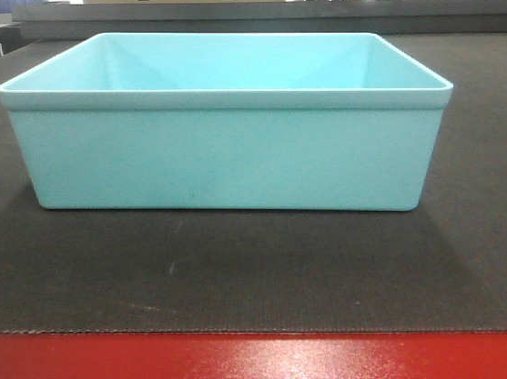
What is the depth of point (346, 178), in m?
0.334
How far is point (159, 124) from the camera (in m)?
0.321
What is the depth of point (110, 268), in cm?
29.3
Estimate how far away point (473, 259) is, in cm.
29.4
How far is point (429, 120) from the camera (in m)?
0.313
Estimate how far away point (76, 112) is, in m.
0.316
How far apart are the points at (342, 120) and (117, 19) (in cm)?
89.4
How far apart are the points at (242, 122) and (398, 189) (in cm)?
12.9
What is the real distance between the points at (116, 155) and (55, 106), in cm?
5.4
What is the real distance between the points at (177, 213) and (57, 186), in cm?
9.4
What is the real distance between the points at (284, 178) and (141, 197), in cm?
11.1
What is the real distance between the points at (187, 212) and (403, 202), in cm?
16.7
